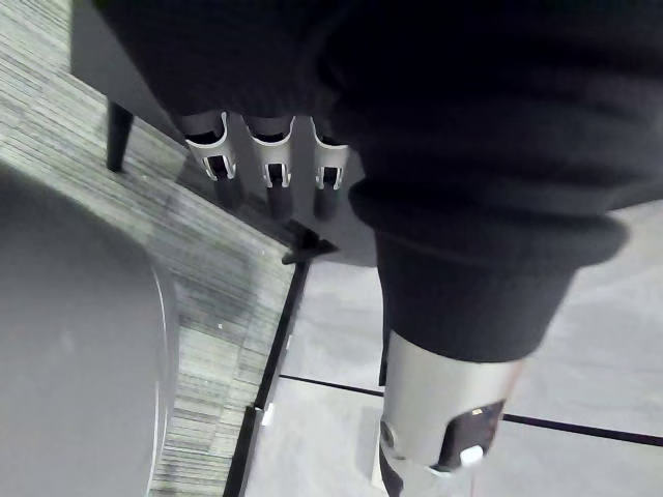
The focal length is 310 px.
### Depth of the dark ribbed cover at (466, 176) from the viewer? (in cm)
6.3

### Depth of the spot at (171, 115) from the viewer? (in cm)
8.9

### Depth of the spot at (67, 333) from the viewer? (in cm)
15.2

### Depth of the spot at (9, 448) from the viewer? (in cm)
12.1

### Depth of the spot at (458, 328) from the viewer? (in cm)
9.5

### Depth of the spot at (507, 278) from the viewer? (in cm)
8.0

